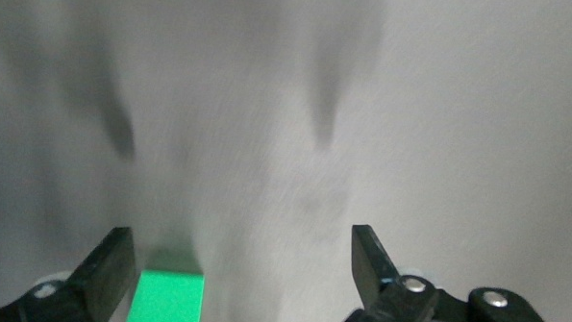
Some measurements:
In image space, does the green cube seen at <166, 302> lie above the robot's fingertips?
No
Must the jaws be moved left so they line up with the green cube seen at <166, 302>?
Yes
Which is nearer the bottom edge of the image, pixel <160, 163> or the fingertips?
The fingertips
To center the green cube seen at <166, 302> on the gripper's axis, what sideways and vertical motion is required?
Left: 4 centimetres, down: 4 centimetres
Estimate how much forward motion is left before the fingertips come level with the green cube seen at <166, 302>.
2 centimetres
